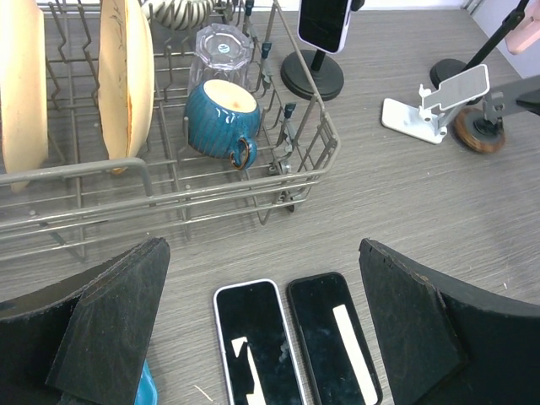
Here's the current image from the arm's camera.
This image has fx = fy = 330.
What's the sideways correction so the jaws line up with the dish rack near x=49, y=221? Left: 15.3 cm.
Tell me the sideways distance I'd have to cover to line up with the black phone near x=342, y=373. Right: 8.1 cm.
What's the camera's distance to the black phone near x=342, y=373? 35.6 cm.
i need the depth for the blue plate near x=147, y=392 30.6 cm.
Determine the axial distance between the fingertips and the dish rack. 5.9 cm.
Looking down from my wrist, is the blue plate off to my left? Answer yes or no. Yes.
